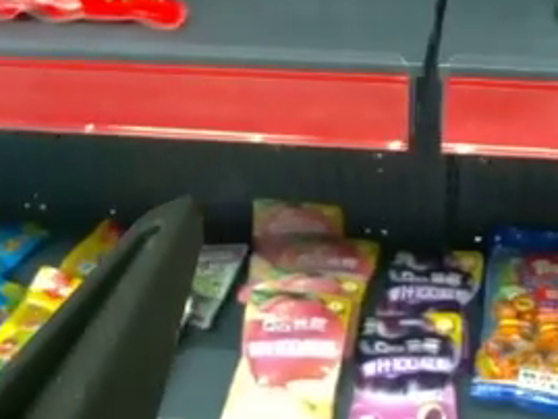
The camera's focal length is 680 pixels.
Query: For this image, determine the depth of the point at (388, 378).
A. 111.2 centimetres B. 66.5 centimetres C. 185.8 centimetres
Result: B
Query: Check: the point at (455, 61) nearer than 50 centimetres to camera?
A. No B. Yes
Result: B
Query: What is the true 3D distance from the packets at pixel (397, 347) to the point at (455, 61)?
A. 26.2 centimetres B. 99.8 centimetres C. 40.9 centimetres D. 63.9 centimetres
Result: C
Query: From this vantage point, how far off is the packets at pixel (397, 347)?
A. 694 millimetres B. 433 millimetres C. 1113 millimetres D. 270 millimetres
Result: A
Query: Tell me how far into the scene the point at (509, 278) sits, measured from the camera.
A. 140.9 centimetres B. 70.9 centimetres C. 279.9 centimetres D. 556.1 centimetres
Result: B
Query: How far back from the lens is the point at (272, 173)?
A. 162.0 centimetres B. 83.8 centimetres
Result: B
